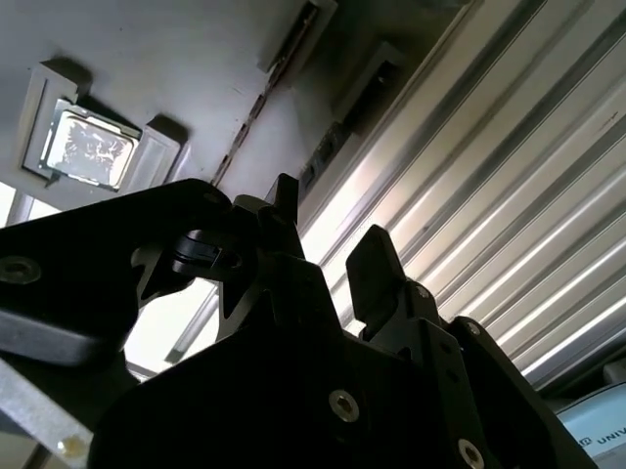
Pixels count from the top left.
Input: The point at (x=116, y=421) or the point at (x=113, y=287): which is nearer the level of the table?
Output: The point at (x=113, y=287).
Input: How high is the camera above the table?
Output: 18.0 centimeters.
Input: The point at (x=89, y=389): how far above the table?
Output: 14.2 centimeters.
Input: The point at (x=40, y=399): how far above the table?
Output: 14.5 centimeters.
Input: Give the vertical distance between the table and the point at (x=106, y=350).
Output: 13.7 centimeters.
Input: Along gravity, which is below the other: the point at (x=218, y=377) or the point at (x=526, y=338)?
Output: The point at (x=526, y=338).
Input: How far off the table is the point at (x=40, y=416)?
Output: 14.6 centimeters.
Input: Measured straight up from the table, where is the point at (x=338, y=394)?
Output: 14.1 centimeters.
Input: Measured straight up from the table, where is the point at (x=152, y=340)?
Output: 0.0 centimeters.
